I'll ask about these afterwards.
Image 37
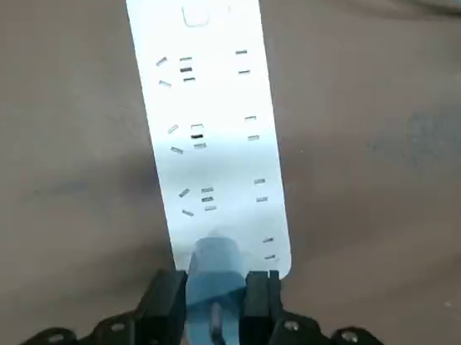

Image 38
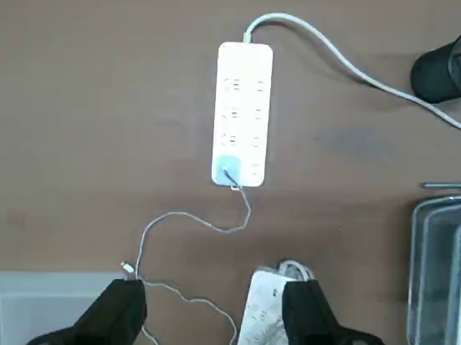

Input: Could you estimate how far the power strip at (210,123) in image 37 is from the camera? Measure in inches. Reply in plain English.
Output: 8.3 inches.
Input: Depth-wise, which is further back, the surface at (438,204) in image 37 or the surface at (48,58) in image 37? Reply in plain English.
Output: The surface at (438,204) in image 37, by depth.
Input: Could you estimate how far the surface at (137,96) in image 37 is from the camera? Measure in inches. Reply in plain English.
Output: I'd estimate 8.7 inches.
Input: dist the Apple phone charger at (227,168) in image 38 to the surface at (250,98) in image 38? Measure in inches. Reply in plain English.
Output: I'd say 4.4 inches.
